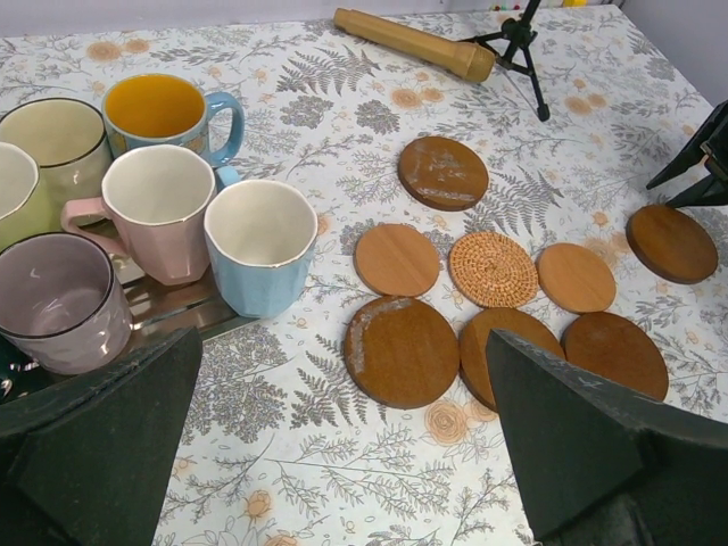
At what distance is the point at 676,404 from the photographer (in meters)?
0.490

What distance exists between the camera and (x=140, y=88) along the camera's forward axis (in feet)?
1.402

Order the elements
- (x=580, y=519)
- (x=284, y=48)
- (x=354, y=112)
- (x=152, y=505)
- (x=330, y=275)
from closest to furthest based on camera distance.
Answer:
1. (x=580, y=519)
2. (x=152, y=505)
3. (x=330, y=275)
4. (x=354, y=112)
5. (x=284, y=48)

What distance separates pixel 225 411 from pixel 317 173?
0.934 feet

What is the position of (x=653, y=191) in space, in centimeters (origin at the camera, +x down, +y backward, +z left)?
(-10.7, -65.2, -38.1)

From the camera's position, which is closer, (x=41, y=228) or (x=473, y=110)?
(x=41, y=228)

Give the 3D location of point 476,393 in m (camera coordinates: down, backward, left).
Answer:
(0.110, -0.449, -0.102)

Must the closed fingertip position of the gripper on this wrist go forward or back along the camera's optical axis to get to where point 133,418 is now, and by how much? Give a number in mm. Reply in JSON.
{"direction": "back", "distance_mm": 48}

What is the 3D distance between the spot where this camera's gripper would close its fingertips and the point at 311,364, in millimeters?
301

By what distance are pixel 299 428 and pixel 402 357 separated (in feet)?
0.364

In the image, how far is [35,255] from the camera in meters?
0.361

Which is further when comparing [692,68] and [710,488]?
[692,68]

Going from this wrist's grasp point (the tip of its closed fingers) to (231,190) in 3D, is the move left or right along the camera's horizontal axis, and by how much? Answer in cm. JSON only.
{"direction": "left", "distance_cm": 9.5}

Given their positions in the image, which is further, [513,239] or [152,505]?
[513,239]

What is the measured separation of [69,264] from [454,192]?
1.303 ft

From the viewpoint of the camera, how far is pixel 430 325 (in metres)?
0.470

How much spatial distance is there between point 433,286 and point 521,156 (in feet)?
0.813

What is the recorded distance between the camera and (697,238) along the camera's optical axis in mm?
607

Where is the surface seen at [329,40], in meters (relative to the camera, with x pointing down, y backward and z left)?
(-0.329, -0.692, 0.050)

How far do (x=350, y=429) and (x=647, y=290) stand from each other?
14.95 inches

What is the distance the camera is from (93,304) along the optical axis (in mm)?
408

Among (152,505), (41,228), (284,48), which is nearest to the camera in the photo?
(152,505)

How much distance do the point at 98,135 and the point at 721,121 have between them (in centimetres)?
66.4

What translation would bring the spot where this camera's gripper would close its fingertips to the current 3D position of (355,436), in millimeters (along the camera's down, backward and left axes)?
(119, -266, 1)

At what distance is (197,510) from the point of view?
1.192 feet

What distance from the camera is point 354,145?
1.949 feet

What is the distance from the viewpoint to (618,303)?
543mm
